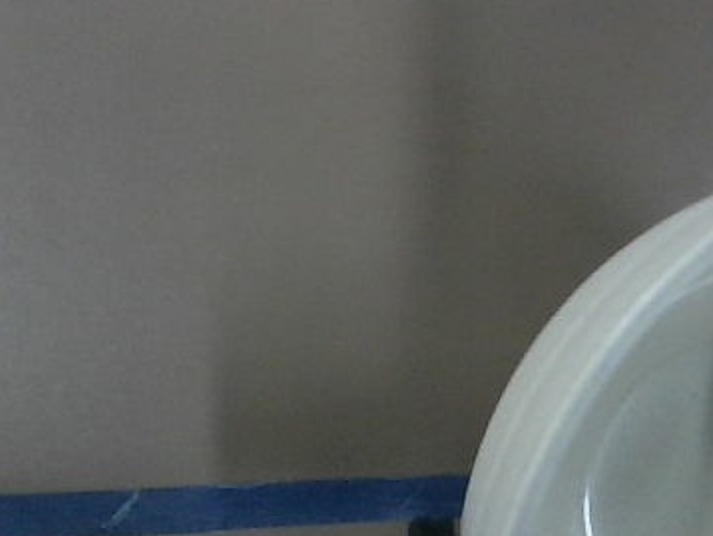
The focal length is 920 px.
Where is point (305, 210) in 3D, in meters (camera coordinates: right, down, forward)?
(-0.011, -0.012, 0.198)

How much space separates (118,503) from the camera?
19.6 centimetres

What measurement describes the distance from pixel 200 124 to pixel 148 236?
2.6 cm

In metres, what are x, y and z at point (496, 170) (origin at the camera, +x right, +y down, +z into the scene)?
(0.031, -0.022, 0.205)

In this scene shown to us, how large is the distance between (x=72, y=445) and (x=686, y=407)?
13.4 centimetres

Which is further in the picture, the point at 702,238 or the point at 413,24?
the point at 413,24

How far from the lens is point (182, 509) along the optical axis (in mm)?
199

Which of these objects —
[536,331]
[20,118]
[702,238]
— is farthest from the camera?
[536,331]

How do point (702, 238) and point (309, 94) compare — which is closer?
point (702, 238)

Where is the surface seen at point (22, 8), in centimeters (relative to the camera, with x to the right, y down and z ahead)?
(-6.6, -5.2, 18.5)

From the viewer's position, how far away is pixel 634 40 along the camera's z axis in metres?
0.21

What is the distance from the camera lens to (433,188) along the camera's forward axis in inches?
7.98

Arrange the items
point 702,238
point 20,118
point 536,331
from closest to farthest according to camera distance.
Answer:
point 702,238, point 20,118, point 536,331

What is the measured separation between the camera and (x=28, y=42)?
18.5 cm

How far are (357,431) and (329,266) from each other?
0.04 meters

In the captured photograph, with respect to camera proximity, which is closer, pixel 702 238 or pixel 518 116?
pixel 702 238

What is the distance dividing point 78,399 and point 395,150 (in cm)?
8.4

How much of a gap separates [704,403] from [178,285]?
12.0 centimetres

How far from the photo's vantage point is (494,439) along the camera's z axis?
15.7 cm

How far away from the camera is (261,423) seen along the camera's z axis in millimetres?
200

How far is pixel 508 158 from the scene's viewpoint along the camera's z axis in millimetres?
205

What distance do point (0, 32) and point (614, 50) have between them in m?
0.13

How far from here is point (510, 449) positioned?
0.15 meters
